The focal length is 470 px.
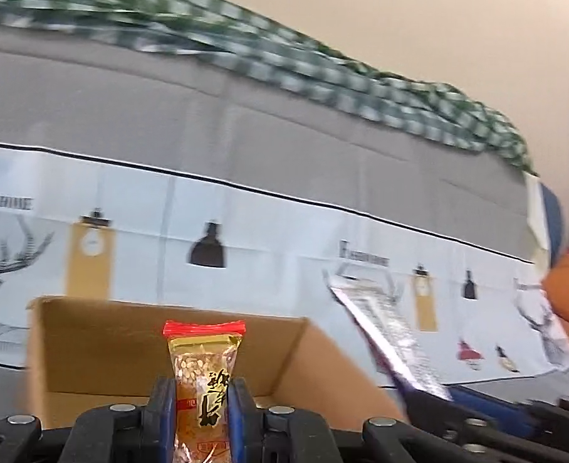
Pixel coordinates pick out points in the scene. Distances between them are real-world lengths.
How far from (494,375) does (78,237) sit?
819 mm

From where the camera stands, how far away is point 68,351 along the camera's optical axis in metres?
0.366

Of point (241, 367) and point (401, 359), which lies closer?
point (401, 359)

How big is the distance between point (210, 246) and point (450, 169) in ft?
2.004

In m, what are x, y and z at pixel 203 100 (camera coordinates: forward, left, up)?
(0.662, 0.114, 0.195)

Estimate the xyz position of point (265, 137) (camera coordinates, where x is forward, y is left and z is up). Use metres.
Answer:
(0.725, 0.028, 0.147)

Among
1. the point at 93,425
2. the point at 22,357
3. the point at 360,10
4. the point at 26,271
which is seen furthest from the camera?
the point at 360,10

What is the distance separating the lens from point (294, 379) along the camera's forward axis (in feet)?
1.588

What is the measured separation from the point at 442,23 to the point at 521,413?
112.3cm

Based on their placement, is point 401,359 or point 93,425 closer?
point 93,425

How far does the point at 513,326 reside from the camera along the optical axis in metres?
1.031

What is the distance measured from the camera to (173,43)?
0.620 metres

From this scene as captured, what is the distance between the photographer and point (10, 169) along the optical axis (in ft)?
1.709

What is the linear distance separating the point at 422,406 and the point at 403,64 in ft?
3.280

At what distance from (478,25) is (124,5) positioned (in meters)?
1.004

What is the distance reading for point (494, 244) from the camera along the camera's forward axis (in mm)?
1100

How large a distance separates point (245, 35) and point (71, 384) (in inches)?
22.24

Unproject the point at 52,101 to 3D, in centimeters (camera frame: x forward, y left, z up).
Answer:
(54.6, 29.9, 18.0)

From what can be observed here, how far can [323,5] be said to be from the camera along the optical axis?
90.2cm

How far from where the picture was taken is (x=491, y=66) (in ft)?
4.002

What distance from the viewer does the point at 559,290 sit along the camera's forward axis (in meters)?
1.212

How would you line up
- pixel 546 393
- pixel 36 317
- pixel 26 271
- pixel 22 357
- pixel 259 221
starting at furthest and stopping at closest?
pixel 546 393 → pixel 259 221 → pixel 26 271 → pixel 22 357 → pixel 36 317

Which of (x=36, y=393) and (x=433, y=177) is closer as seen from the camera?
(x=36, y=393)
